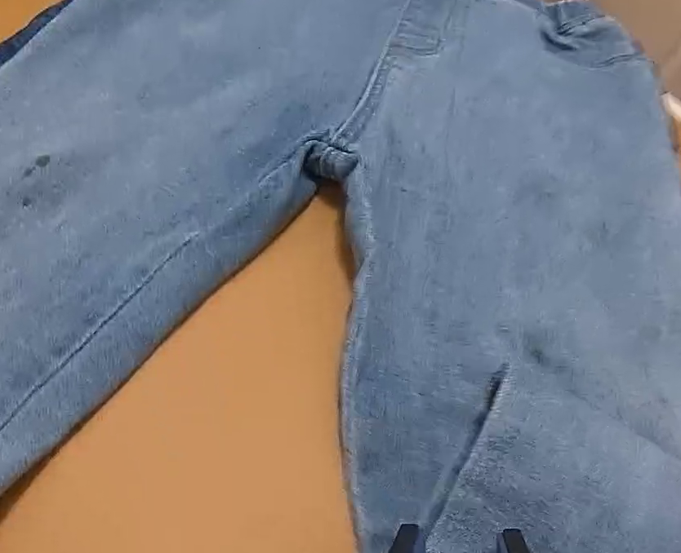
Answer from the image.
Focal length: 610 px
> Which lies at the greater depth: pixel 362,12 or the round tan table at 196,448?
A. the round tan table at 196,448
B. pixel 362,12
B
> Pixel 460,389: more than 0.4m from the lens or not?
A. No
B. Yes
A
